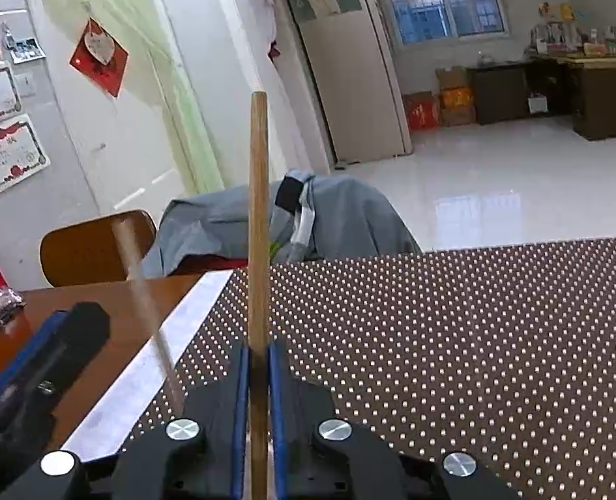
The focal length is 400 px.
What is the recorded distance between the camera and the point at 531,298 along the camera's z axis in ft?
1.284

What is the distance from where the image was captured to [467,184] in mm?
2633

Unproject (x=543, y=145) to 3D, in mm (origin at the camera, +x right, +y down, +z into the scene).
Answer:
(2030, -873, 2943)

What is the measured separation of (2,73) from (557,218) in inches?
102.37

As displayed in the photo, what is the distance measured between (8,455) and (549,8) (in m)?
5.114

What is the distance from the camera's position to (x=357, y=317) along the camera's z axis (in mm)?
446

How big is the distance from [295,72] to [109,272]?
2591 mm

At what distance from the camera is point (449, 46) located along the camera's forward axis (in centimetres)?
387.2

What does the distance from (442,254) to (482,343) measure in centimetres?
17.4

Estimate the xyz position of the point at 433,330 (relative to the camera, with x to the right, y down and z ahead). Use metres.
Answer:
(0.129, 0.081, 0.394)

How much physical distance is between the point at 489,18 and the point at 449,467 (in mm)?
4843

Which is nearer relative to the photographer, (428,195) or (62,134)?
(62,134)

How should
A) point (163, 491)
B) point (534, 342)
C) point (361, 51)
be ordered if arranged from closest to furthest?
point (163, 491) < point (534, 342) < point (361, 51)

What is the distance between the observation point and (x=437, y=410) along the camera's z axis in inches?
12.05

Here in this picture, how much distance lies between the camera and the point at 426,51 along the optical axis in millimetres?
3965

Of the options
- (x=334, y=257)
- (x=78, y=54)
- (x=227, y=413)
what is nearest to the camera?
(x=227, y=413)

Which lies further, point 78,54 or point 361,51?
point 361,51

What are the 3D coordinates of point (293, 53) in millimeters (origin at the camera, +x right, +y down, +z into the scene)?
(-82, -1618, 3050)

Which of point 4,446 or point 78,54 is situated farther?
point 78,54

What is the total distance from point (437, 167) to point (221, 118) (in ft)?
5.788

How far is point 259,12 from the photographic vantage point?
90.52 inches

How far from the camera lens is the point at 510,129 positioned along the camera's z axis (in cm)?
355.9

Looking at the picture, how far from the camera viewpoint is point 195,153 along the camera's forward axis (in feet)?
7.193
